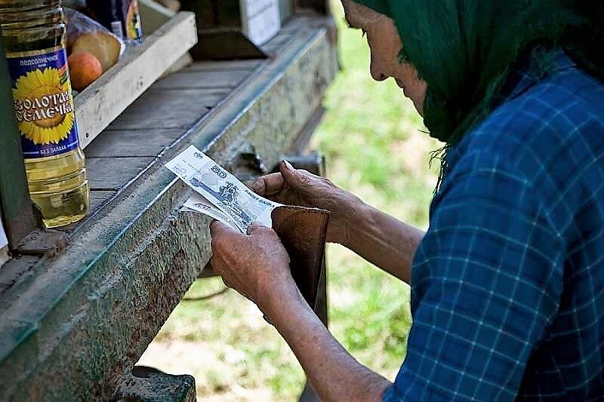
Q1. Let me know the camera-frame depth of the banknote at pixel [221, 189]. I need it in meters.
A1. Relative to the camera, the banknote at pixel [221, 189] sits at a depth of 1.63m.

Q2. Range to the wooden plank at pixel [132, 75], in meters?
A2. By my estimate, the wooden plank at pixel [132, 75] is 1.77m from the camera.

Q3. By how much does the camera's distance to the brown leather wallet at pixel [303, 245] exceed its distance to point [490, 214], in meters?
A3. From the camera, the brown leather wallet at pixel [303, 245] is more distant than point [490, 214] by 0.26m.

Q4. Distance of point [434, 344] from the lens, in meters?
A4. The depth at point [434, 344] is 1.34m.

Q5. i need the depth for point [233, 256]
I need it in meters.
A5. The range from the camera to point [233, 256] is 1.54m.

